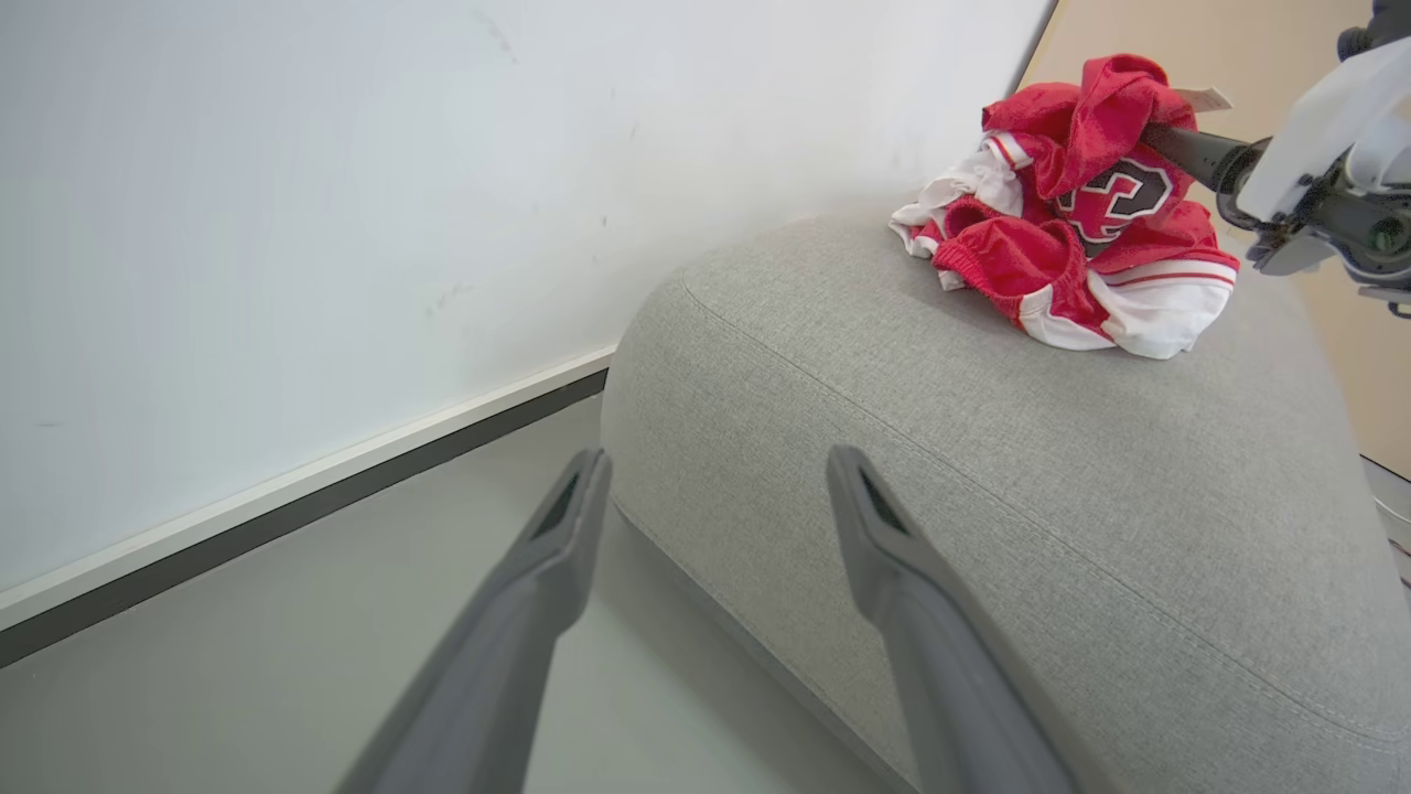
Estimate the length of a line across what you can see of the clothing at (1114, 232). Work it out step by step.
True span ≈ 21.4 cm
Endpoints: (982, 117), (1214, 319)
Span in the image = √((1214 − 982)² + (319 − 117)²) = 308 px
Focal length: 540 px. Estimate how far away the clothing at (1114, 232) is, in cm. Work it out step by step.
Depth = focal length × true span ÷ span in the image = 540 × 21.4 ÷ 308 = 37.5 cm
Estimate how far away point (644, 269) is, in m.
0.719
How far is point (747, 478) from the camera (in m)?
0.376
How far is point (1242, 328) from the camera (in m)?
0.450
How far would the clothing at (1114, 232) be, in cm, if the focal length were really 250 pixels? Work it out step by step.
Depth = focal length × true span ÷ span in the image = 250 × 21.4 ÷ 308 = 17.4 cm
